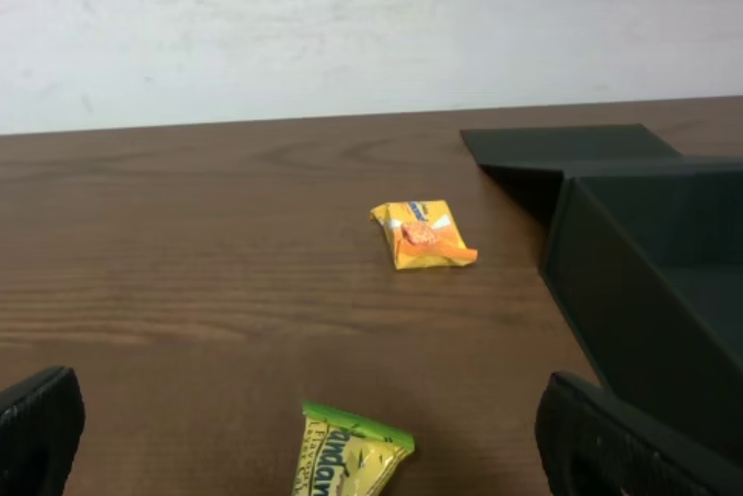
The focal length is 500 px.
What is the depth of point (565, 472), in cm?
8.5
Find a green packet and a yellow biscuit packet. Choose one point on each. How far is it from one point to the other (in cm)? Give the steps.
Green packet: at (355, 449), depth ≈ 21.4 cm
Yellow biscuit packet: at (416, 221), depth ≈ 36.8 cm
Difference across the image ≈ 11.5 cm
Depth difference = 36.8 - 21.4 = 15.4 cm
Total distance = √(difference across the image² + depth difference²) = √(11.5² + 15.4²) = 19.2 cm
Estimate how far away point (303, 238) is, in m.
0.403
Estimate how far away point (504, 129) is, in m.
0.553
